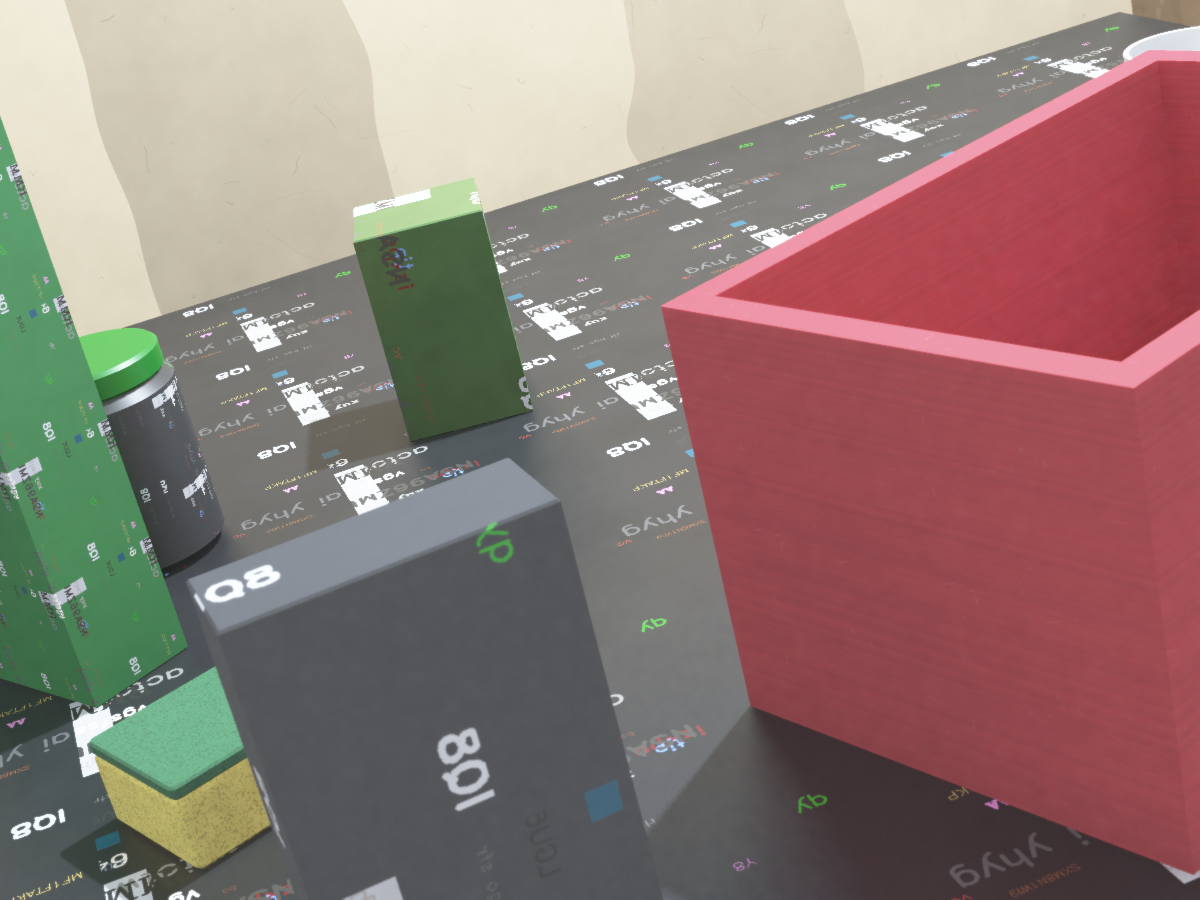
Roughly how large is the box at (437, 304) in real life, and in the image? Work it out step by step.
Physical size ≈ 13.6 cm
Opposite edges: (409, 193), (469, 426)
Size in the image = √((469 - 409)² + (426 - 193)²) = 241 px
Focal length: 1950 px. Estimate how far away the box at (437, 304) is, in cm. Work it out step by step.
Depth = focal length · physical size / size in the image = 1950 · 13.6 / 241 = 110.0 cm
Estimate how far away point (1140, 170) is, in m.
0.849
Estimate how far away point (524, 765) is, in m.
0.526
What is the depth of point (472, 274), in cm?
106.3
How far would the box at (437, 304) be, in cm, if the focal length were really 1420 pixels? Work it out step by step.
Depth = focal length · physical size / size in the image = 1420 · 13.6 / 241 = 80.1 cm
